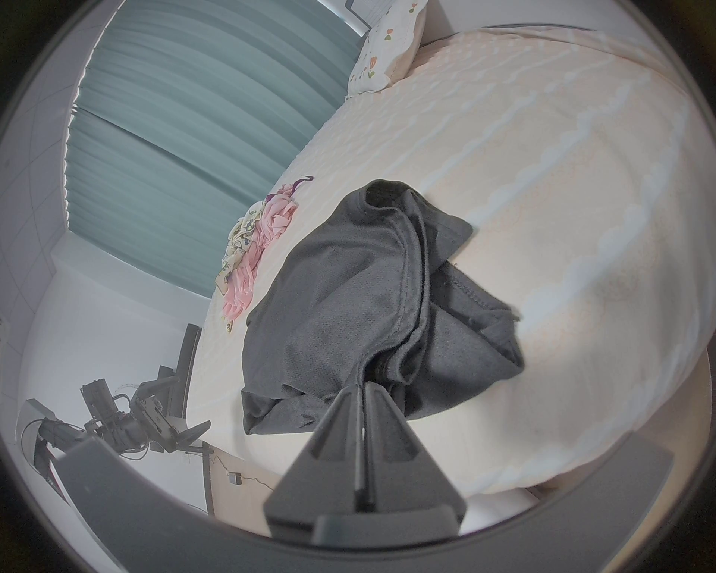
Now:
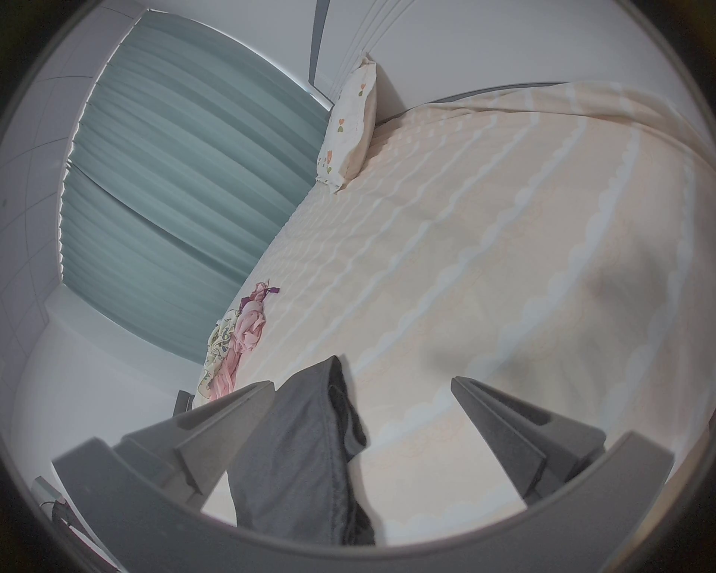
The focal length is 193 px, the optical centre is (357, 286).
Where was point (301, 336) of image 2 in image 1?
[354, 186]
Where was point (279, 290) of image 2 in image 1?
[313, 177]
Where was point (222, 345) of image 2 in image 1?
[244, 237]
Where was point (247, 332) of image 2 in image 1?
[277, 215]
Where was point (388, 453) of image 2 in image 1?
[505, 213]
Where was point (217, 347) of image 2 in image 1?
[239, 239]
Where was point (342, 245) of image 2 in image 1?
[398, 116]
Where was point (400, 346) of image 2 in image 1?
[489, 142]
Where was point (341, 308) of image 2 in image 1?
[408, 146]
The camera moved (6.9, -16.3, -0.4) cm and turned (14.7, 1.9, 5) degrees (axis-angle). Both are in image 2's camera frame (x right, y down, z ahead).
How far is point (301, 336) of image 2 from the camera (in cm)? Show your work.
Same point in image 1: (354, 186)
Lens distortion: too large to triangulate
Depth ≈ 31.5 cm
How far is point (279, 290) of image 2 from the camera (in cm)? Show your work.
Same point in image 1: (313, 177)
Lens distortion: too large to triangulate
Depth ≈ 53.3 cm
